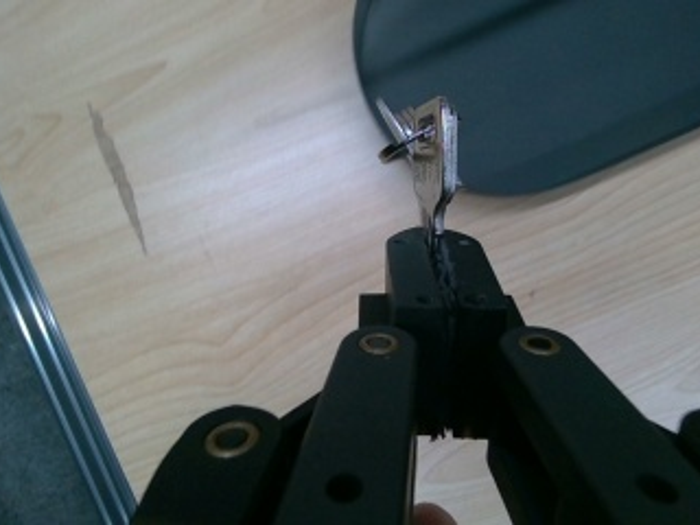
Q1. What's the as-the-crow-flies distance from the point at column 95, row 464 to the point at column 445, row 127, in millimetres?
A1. 1228 millimetres

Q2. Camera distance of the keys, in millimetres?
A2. 113 millimetres

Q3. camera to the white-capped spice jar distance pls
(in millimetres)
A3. I can't see the white-capped spice jar here.

